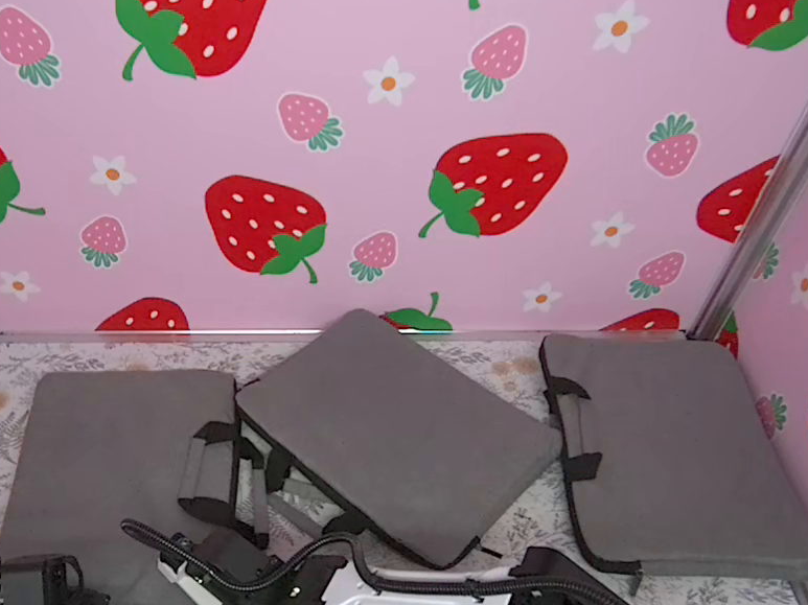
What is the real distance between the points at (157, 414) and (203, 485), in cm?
14.1
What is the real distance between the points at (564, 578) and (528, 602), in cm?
3.3
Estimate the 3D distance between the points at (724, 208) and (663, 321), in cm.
22.4
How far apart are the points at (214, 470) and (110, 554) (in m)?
0.173
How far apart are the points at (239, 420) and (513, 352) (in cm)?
45.9
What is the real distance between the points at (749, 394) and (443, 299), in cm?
47.4
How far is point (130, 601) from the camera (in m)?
0.919
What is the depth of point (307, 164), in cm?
104.1
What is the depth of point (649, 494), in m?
1.016
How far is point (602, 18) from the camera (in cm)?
89.9
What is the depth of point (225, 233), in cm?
112.6
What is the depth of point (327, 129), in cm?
100.3
